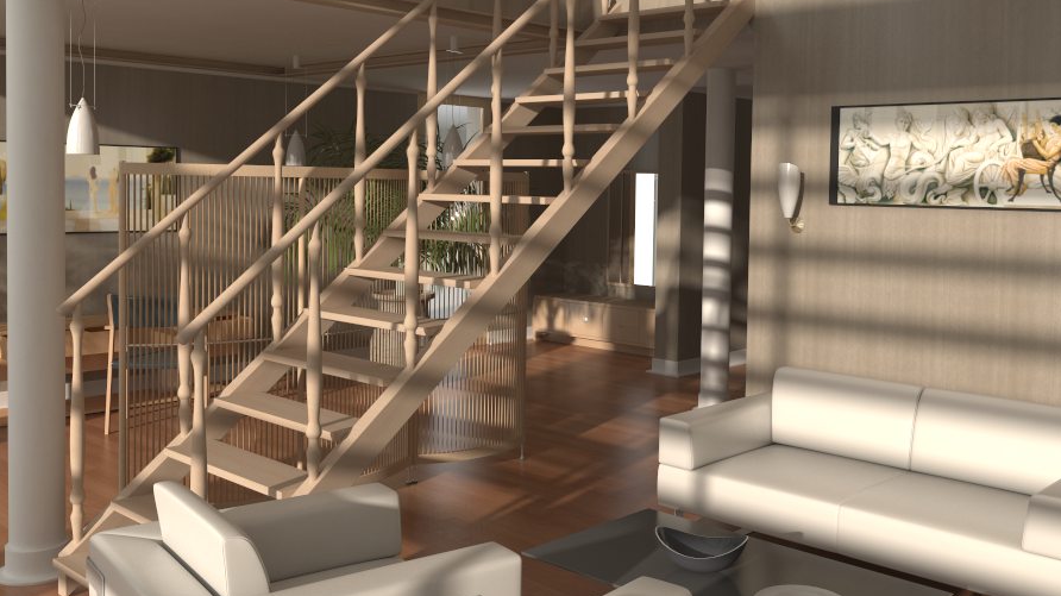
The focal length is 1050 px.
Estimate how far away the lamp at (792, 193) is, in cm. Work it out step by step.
Opposite edges: (790, 162), (793, 231)
True size ≈ 34.9 cm
Size in the image = √((793 - 790)² + (231 - 162)²) = 69 px
Depth = focal length × true size / size in the image = 1050 × 34.9 / 69 = 531.1 cm
